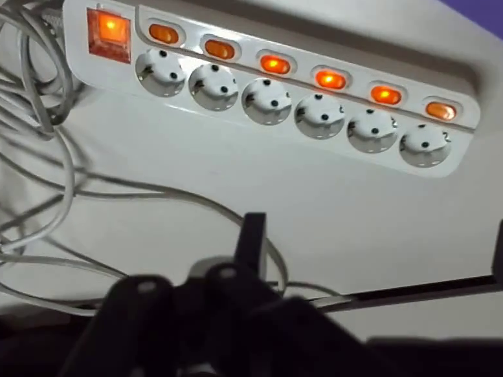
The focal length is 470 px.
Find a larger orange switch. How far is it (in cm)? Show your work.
Pixel: (109, 35)
Opposite edges: (108, 11), (108, 58)
Size in the image = 58 - 11 = 47 px
True size: about 3.3 cm
Distance from the camera = focal length * true size / size in the image = 470 * 3.3 / 47 = 33.0 cm
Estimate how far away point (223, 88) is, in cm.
37.5
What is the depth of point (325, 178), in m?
0.443
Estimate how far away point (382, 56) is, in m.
0.368
